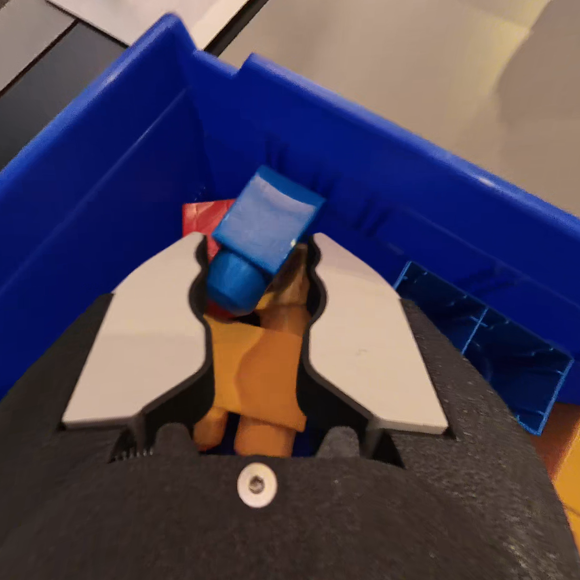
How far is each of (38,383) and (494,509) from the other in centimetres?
8.5

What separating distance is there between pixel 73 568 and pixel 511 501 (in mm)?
64

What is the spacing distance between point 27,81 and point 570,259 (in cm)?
32.6

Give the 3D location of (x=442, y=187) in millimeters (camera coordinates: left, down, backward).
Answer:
(-45, -32, -100)

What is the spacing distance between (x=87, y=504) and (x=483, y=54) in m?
0.306

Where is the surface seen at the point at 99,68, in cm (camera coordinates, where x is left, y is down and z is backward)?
(14.2, -16.5, -21.0)

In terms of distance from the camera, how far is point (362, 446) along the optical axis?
7.1cm

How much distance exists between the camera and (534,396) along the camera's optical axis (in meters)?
0.130

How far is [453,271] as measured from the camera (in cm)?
13.1

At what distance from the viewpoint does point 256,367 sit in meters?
0.145

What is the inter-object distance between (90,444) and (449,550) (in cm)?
5.7

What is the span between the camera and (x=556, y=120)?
21.4 centimetres

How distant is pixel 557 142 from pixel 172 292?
0.251 metres

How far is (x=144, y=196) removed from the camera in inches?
5.48

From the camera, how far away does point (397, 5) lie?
0.744ft

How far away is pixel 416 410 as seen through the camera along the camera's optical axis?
0.070m

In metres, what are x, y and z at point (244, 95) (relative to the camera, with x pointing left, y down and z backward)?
(0.017, -0.072, -0.110)

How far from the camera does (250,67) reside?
9.8 centimetres
